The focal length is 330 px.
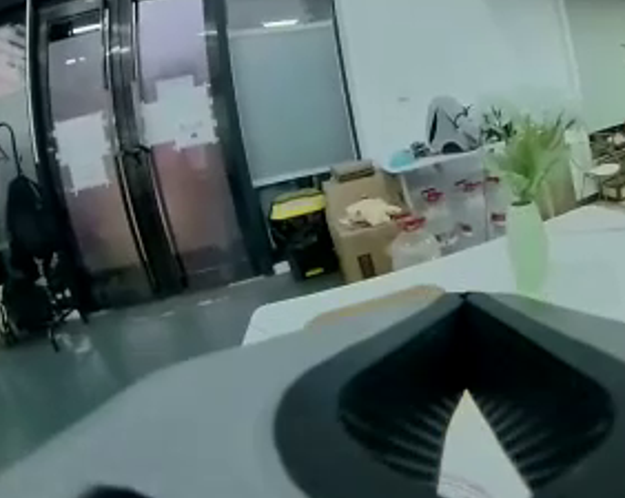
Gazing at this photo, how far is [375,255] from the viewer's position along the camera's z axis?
1897 millimetres

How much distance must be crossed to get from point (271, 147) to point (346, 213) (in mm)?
1063

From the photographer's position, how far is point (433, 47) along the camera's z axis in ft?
7.294

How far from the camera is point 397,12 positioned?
213.7 cm

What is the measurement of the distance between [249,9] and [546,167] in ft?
9.375

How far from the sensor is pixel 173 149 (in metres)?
2.662

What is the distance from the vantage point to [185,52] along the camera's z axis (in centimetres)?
244.6

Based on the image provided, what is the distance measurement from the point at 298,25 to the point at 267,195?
141.7 centimetres

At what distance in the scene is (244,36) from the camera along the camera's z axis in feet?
8.054

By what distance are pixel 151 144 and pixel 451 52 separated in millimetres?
2514

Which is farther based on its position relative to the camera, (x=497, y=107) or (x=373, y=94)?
(x=373, y=94)

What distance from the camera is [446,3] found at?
2.097m

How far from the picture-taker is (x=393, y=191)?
7.132 ft

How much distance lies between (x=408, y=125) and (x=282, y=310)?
2229mm

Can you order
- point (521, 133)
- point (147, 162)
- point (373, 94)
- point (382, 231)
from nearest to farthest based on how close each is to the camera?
point (521, 133) < point (382, 231) < point (373, 94) < point (147, 162)

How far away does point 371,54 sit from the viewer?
2252 millimetres

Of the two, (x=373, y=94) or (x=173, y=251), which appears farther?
(x=173, y=251)

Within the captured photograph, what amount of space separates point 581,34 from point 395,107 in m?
2.403

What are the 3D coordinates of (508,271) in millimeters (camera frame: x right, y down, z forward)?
(290, 50, 468)

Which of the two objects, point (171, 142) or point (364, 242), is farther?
point (171, 142)

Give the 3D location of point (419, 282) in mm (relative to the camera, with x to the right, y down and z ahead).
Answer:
(169, 60, 547)

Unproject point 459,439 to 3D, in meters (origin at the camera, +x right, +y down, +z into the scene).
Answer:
(0.107, 0.169, 0.268)

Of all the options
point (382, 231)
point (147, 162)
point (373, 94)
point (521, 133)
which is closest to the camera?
point (521, 133)
